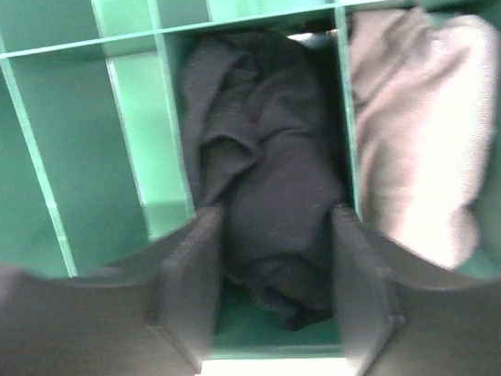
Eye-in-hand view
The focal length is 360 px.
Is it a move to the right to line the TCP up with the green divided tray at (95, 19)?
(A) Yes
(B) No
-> (B)
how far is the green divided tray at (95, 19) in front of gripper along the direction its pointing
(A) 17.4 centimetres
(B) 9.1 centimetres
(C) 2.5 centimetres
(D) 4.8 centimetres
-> (B)
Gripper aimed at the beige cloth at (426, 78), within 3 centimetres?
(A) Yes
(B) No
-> (B)
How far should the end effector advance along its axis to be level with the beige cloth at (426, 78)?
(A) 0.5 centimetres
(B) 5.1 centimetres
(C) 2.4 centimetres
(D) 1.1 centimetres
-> (C)
